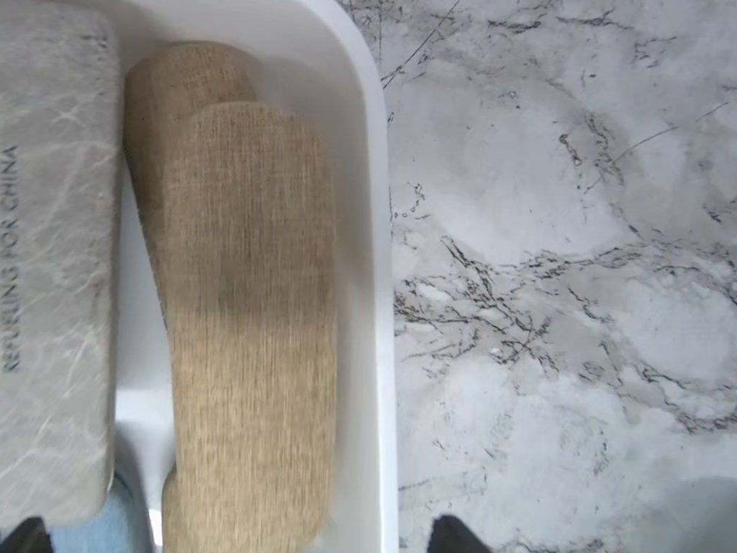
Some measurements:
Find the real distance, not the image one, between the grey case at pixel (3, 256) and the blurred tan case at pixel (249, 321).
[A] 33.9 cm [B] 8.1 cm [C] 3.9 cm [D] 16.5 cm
[B] 8.1 cm
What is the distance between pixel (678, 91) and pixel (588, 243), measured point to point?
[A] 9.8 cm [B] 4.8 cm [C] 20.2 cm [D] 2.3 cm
[A] 9.8 cm
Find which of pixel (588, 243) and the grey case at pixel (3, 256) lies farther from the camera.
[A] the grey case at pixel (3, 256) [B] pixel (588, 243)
[B] pixel (588, 243)
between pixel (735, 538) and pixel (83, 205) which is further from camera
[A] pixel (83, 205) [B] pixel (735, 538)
[B] pixel (735, 538)
